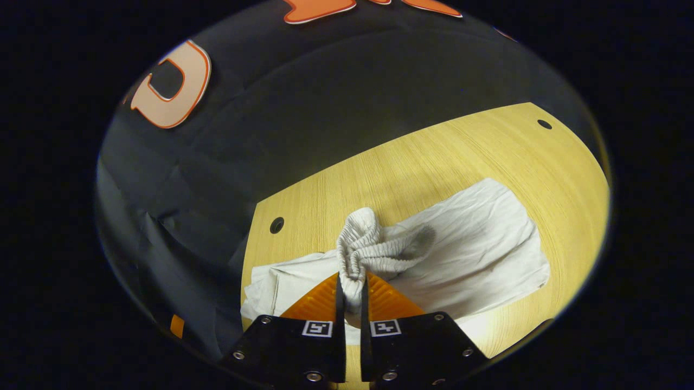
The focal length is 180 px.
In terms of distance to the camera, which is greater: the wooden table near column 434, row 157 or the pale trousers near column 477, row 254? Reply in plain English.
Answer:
the wooden table
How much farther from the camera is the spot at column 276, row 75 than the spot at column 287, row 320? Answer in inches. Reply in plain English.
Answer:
Depth difference is 7.2 inches.
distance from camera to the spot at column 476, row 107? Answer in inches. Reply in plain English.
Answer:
Looks like 13.1 inches.
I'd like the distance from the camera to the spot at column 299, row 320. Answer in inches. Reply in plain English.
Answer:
It's roughly 2.4 inches from the lens.
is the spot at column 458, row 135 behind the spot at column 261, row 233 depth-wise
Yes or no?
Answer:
no
